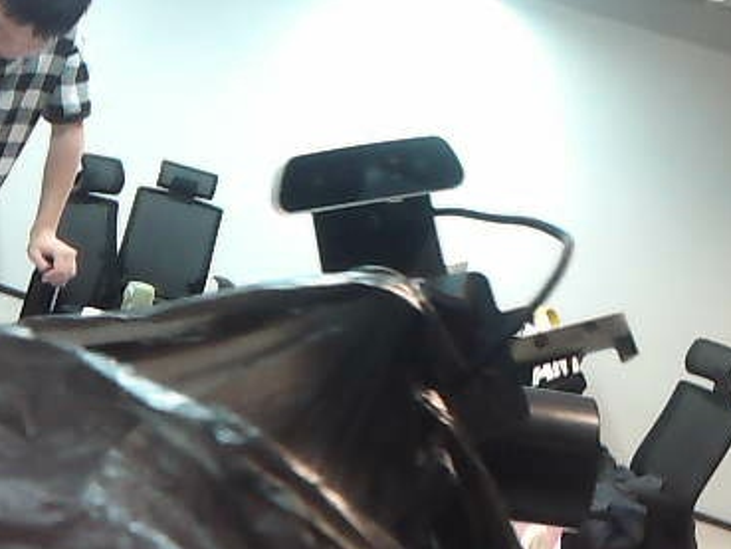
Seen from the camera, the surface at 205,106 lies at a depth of 533.4 cm.
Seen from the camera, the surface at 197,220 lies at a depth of 502.3 cm.
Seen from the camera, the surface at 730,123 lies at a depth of 492.7 cm.
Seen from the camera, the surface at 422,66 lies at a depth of 516.5 cm.
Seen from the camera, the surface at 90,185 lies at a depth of 374.7 cm.
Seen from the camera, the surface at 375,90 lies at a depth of 520.2 cm.
